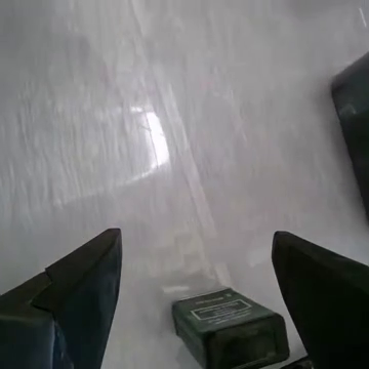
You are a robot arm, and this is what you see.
**Question:** Does the TCP fall short of the green tin seen at x=231, y=327 after 20 cm along its heading? True or false?
**Answer:** false

**Question:** how to center the jaws on the green tin seen at x=231, y=327? left or right, up or down, how much
**Answer:** 3.1 cm right / 10.6 cm down

